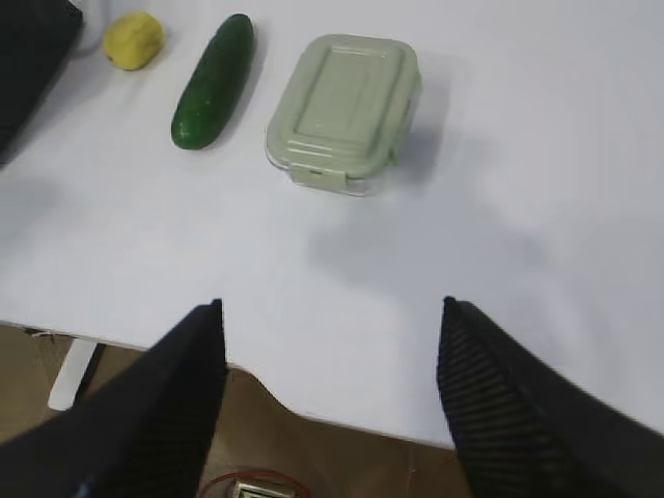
Question: Quick one: depth of the surface at (451, 322)?
Answer: Roughly 10.8cm.

Question: Let me know the depth of the surface at (408, 455).
Answer: Roughly 110.2cm.

Question: The surface at (581, 27) and the surface at (408, 455): distance?
Answer: Roughly 92.0cm.

